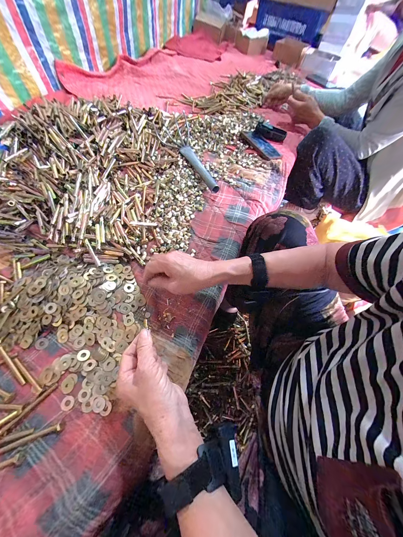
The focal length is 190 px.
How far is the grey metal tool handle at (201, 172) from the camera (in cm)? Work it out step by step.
Endpoints: (182, 146), (218, 191)
Actual span ~ 16.8 cm
Span in pixels = sqrt((218 - 182)**2 + (191 - 146)**2) = 58 px
Distance from the camera = focal length * actual span / span in pixels = 190 * 16.8 / 58 = 55.0 cm
